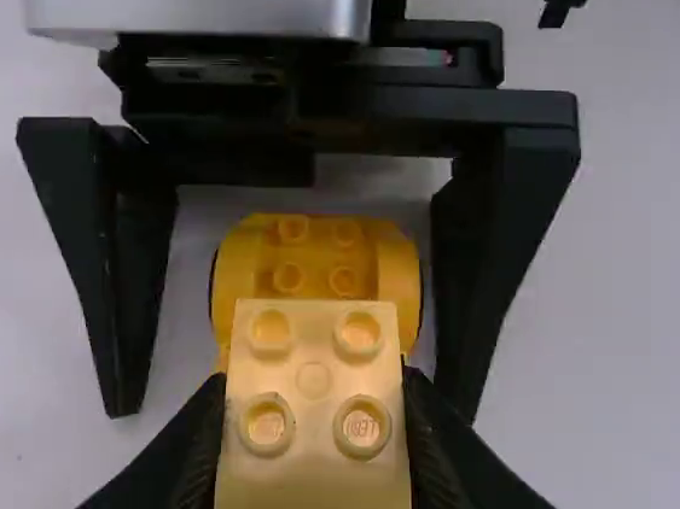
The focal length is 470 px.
The straight-line distance between the gripper tips and the light yellow four-stud brick at pixel <314, 420> is 12 millimetres.
